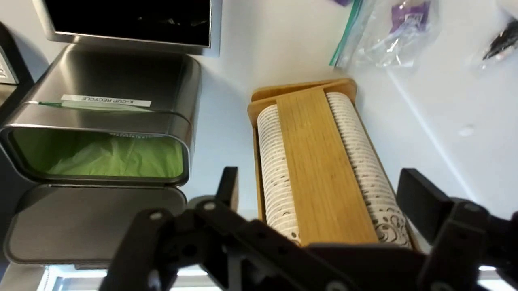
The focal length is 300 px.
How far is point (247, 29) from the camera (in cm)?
51.4
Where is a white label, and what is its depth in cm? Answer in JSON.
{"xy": [90, 99], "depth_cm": 40.6}
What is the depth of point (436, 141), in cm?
74.2
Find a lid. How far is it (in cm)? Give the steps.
Position in the image: (67, 229)
Endpoints: (94, 265), (95, 187)
Span in pixels = sqrt((95 - 94)^2 + (265 - 187)^2) = 78 px
Actual span: about 11.0 cm
Depth = focal length * actual span / span in pixels = 300 * 11.0 / 78 = 42.3 cm
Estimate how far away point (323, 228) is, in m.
0.392
